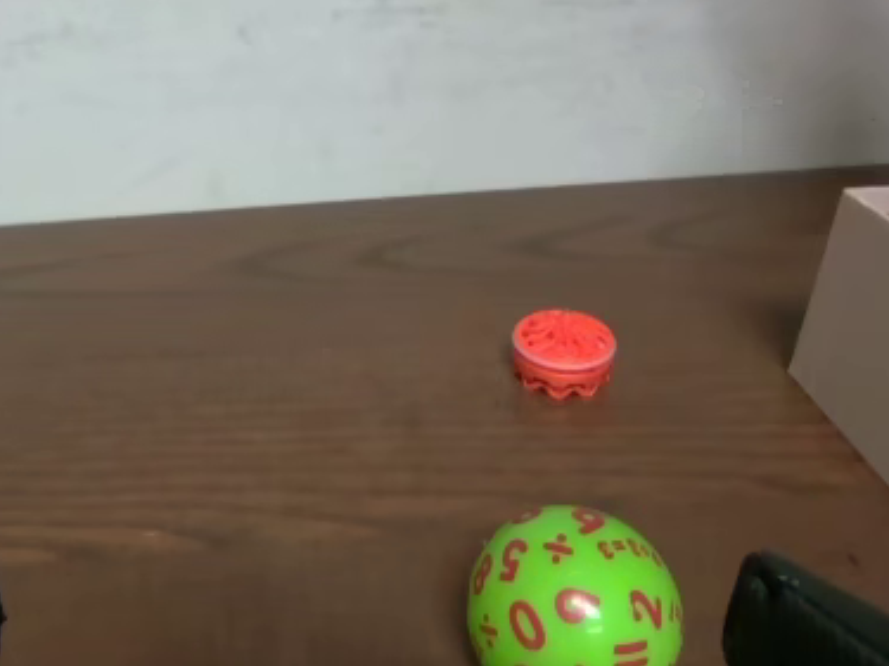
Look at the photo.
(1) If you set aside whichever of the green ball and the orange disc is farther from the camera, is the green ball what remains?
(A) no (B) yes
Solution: (B)
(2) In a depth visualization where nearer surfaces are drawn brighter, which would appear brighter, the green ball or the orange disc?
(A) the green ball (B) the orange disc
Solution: (A)
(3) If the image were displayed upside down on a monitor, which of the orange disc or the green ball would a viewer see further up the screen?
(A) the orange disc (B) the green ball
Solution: (B)
